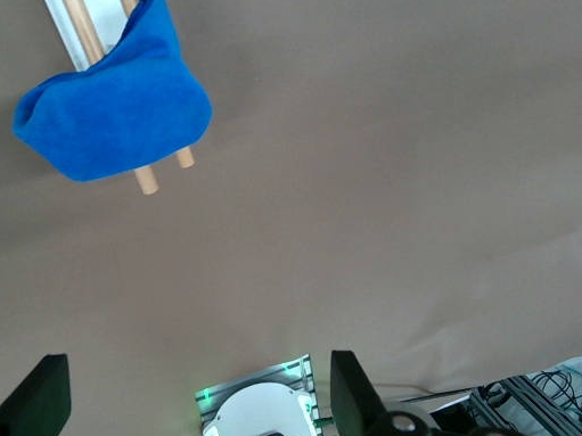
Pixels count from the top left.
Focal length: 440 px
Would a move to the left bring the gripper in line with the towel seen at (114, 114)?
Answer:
Yes
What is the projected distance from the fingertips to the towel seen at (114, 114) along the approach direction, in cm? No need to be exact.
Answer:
About 18cm
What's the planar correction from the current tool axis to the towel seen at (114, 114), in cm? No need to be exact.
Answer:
Left: 8cm, up: 11cm
